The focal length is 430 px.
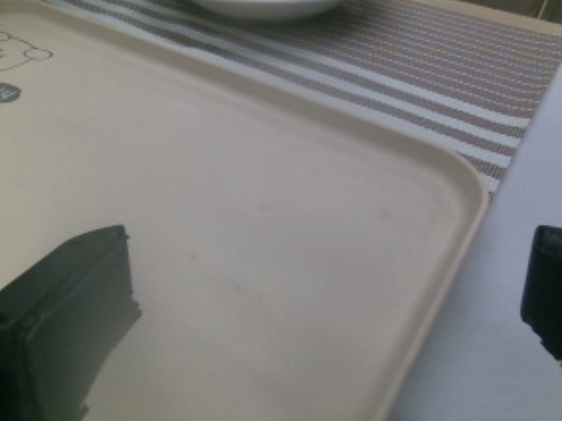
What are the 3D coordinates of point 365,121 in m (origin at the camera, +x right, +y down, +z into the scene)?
(0.043, -0.046, 0.222)

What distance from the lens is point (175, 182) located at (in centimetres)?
19.8

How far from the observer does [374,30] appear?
330 millimetres

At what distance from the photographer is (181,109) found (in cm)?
24.1

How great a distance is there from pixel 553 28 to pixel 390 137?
0.257m

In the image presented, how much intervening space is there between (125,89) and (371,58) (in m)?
0.164

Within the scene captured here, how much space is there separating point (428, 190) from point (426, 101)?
3.42 inches

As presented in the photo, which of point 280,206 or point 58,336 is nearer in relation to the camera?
point 58,336

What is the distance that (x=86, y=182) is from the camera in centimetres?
19.8

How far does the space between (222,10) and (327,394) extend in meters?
0.283

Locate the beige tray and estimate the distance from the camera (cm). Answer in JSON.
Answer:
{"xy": [167, 174], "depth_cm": 20.2}

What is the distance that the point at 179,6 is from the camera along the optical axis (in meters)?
0.360

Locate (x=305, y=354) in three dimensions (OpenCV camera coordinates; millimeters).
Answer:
(8, 47, 140)

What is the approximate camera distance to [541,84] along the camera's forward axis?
0.912ft

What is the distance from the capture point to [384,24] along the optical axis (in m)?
0.339

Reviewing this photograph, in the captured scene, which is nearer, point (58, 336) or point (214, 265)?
point (58, 336)

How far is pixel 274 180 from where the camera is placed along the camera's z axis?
0.200 meters

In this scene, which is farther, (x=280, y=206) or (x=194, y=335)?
(x=280, y=206)
